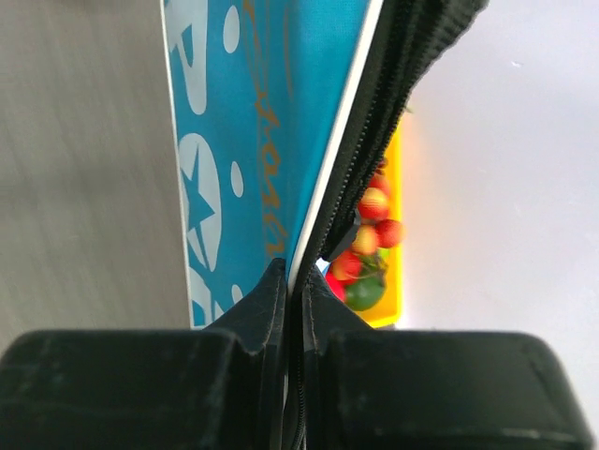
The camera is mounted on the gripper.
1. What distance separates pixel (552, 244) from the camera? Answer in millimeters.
Close to 499mm.
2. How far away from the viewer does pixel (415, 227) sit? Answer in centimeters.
About 62.6cm.
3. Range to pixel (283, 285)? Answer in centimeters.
11.7cm or so.
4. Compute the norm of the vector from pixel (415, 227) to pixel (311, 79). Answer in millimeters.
Looks like 554mm.
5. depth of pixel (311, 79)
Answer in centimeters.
Roughly 10.8cm.
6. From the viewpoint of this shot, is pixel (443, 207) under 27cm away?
no
